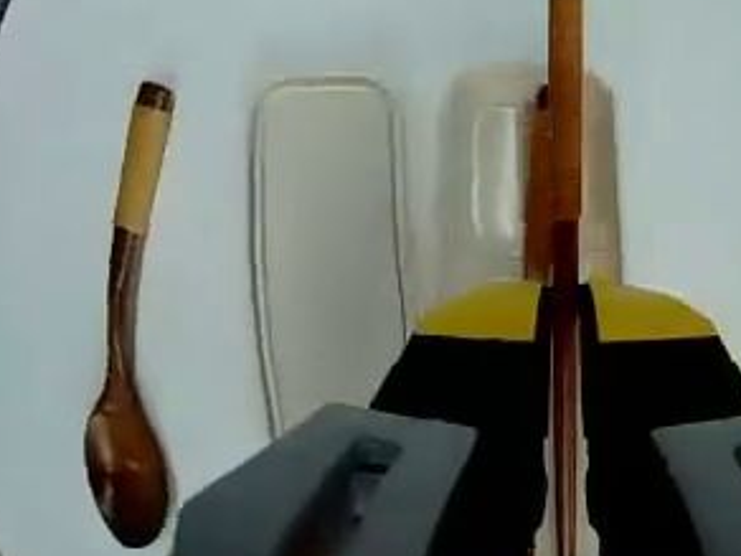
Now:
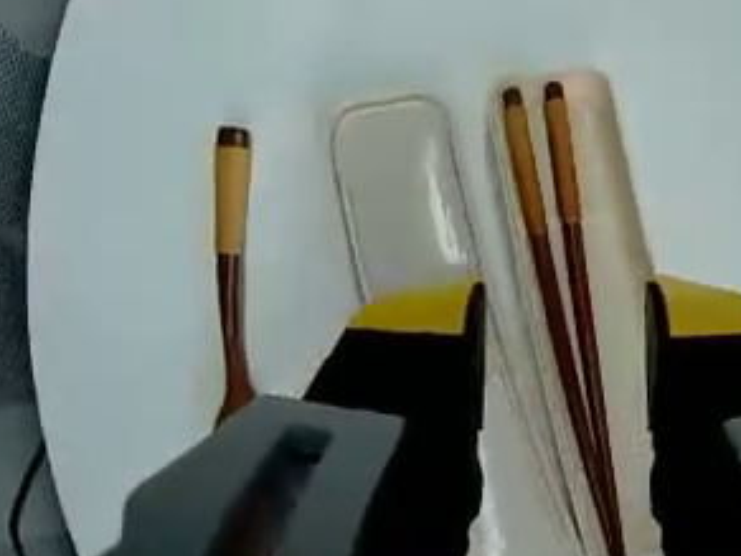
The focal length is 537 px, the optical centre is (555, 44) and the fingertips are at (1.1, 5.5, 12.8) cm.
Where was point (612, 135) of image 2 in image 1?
[604, 144]
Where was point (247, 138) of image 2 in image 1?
[169, 100]
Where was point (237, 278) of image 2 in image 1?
[133, 258]
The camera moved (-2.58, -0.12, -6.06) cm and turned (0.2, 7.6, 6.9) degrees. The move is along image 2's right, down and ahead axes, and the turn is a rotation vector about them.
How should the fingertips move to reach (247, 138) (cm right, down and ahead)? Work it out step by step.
In image 1: (169, 100)
Lens distortion: too large to triangulate
Depth ≈ 20.1 cm
Right of the camera ≈ -13.3 cm
Down from the camera ≈ 4.1 cm
From the fingertips = (right, down, depth) - fingertips = (-13.3, 4.1, 20.1) - (1.1, 5.5, 12.8) = (-14.4, -1.4, 7.3) cm
Is that point where the fingertips would close? no
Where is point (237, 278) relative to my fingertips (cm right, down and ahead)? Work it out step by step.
In image 1: (133, 258)
Lens distortion: too large to triangulate
Depth ≈ 17.4 cm
Right of the camera ≈ -12.9 cm
Down from the camera ≈ 9.5 cm
From the fingertips = (right, down, depth) - fingertips = (-12.9, 9.5, 17.4) - (1.1, 5.5, 12.8) = (-14.0, 4.0, 4.6) cm
Is that point where the fingertips would close? no
